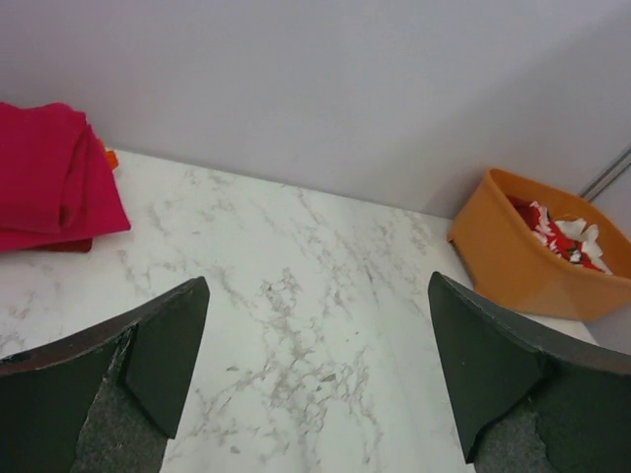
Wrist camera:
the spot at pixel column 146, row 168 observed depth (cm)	65.7
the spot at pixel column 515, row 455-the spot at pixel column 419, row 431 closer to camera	spot at pixel column 515, row 455
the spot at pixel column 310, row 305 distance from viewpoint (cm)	58.1
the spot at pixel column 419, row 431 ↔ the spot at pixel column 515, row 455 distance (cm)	47.5
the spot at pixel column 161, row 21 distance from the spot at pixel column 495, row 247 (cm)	65.8
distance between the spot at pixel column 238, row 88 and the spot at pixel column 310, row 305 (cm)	36.8
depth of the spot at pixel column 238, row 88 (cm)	62.6
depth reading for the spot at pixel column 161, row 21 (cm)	54.0
